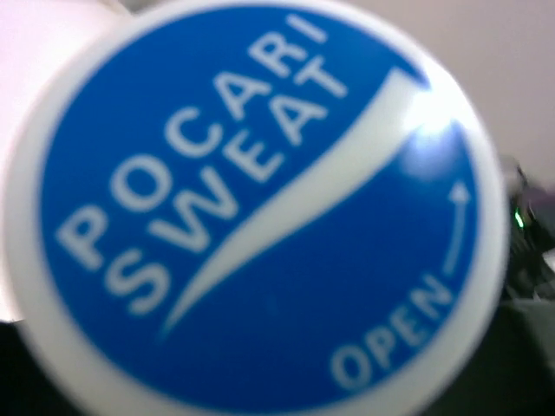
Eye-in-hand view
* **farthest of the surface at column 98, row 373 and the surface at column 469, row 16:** the surface at column 469, row 16
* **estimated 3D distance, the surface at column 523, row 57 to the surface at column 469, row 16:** 0.110 m
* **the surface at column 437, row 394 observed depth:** 0.029 m
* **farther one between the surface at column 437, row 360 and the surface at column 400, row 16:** the surface at column 400, row 16
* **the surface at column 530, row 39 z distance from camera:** 0.541 m
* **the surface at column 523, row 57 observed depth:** 0.549 m
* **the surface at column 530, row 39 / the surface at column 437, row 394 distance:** 0.708 m
